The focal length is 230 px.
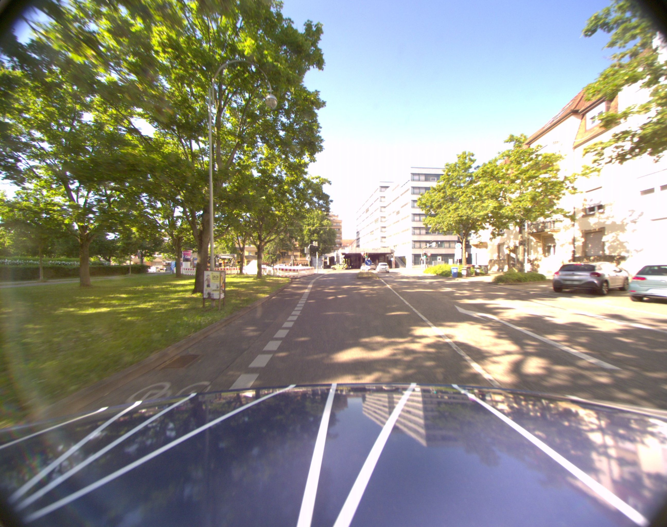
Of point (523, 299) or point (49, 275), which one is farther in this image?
point (49, 275)

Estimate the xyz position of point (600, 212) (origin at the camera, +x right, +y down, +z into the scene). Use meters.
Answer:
(20.30, -4.05, 17.88)

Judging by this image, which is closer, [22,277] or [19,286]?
[19,286]

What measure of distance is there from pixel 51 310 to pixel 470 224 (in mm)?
30363

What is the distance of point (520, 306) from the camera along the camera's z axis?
351 inches

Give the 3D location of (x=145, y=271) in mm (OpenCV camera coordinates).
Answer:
(-30705, 810, 37920)

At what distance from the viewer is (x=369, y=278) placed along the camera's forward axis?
21030 millimetres

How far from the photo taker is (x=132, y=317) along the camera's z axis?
7.09 metres

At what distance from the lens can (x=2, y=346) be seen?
184 inches

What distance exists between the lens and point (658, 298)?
7.84m

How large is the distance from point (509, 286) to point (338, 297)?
1196 cm

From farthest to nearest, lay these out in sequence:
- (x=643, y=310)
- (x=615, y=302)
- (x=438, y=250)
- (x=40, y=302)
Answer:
(x=438, y=250) → (x=40, y=302) → (x=615, y=302) → (x=643, y=310)

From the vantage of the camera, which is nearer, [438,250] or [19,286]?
[19,286]

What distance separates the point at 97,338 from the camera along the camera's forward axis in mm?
5102

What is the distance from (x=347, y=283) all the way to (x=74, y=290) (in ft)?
56.1

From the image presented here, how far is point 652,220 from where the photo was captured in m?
14.9

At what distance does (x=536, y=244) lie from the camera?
24.5 meters

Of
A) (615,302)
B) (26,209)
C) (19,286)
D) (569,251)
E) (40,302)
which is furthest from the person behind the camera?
(569,251)

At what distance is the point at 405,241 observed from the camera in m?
70.1

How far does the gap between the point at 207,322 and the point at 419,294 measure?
9332 mm

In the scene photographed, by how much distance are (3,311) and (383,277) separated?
22.5 meters

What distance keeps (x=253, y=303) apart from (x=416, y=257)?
62383 mm

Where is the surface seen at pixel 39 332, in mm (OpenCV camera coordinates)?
(-7226, 1608, 5728)
